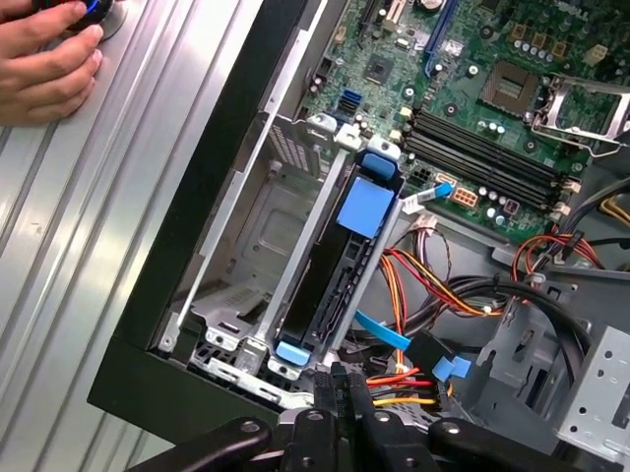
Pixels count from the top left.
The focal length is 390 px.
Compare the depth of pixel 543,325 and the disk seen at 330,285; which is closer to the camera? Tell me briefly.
The disk seen at 330,285, I think.

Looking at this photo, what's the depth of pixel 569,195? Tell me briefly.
Roughly 32.7cm.

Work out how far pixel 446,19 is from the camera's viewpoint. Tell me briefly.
Its depth is about 33.3cm.

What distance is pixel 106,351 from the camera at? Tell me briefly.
About 18.6cm from the camera.

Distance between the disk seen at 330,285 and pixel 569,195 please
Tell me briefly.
I'd say 25.0cm.

